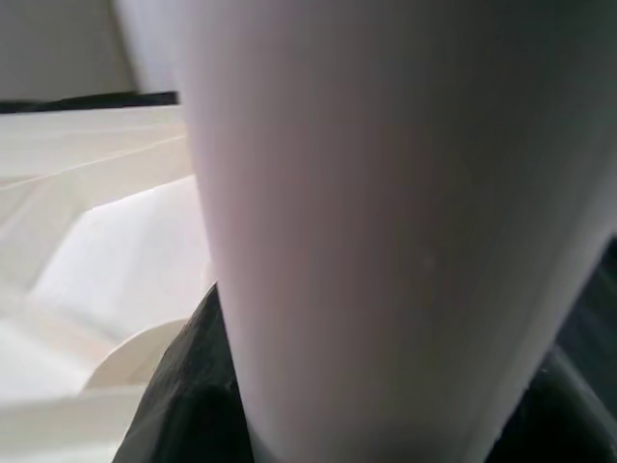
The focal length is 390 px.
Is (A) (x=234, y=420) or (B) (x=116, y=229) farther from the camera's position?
(B) (x=116, y=229)

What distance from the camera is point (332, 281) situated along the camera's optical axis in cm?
5.3

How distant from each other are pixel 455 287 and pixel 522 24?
1.26 inches

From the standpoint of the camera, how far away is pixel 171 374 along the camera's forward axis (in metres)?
0.060

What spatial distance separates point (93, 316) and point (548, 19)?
8.21 inches

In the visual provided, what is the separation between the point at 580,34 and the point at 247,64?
37mm

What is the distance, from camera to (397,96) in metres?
0.042

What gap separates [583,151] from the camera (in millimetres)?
50

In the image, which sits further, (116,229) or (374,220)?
(116,229)

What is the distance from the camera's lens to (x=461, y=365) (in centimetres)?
5.9

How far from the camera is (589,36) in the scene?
0.137 feet

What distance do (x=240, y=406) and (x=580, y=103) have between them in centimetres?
6.3

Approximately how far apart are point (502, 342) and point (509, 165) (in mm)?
31

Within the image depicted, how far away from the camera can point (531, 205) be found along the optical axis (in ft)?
0.167

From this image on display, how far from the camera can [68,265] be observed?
0.228 metres

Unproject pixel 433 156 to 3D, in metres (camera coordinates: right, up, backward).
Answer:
(0.014, 0.008, -0.044)

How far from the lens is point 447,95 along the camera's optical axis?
4.2 cm

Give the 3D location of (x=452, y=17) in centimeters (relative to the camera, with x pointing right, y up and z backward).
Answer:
(1.4, 2.1, -3.9)

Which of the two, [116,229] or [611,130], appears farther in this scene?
[116,229]

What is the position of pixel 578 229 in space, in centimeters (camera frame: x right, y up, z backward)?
(4.3, 0.0, -6.1)
